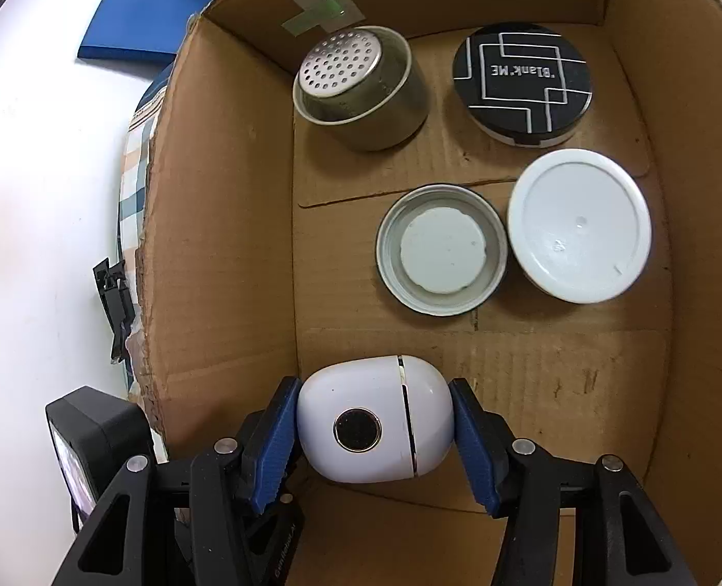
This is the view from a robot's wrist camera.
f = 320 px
Operator: Find the distance between the metal lid at <441, 255> and the camera. Give it in cm. Just the number.
Robot: 15.2
Operator: From where this photo was taken, how far away is the perforated metal cup at <359, 90>? Give it in cm. Just the number.
Robot: 13.1
Operator: What's the camera's distance to the black patterned tin at <522, 84>? Give it in cm. Just the number.
Robot: 11.8
Operator: what depth is the cardboard box at <231, 242> at
Give it in cm. Just the number.
Robot: 17.1
Operator: Find the distance between the metal lid at <441, 255> and the black patterned tin at <522, 84>. Give it in cm. Just the number.
Robot: 10.2
Operator: depth of the white lid at <580, 226>
Give it in cm. Just the number.
Robot: 10.8
Operator: How much distance separates the camera from the white egg-shaped case at <373, 427>? Give it in cm. Just the number.
Robot: 9.4
